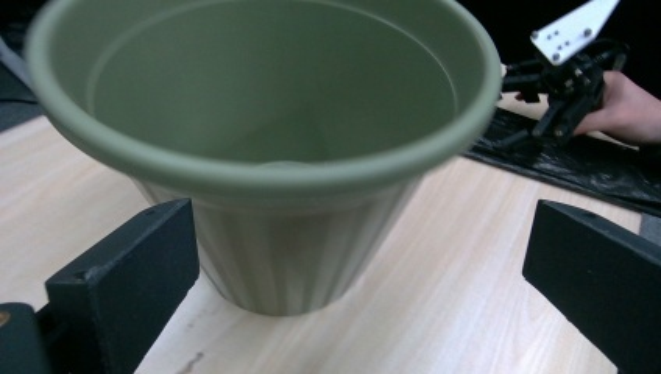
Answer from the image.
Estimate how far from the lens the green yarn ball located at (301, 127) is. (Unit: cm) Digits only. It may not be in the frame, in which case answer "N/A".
N/A

Has the bucket located at (267, 141) got more than 25cm of space between it and the camera? (Y/N)
It may not be in the frame, in which case answer "N/A".
Y

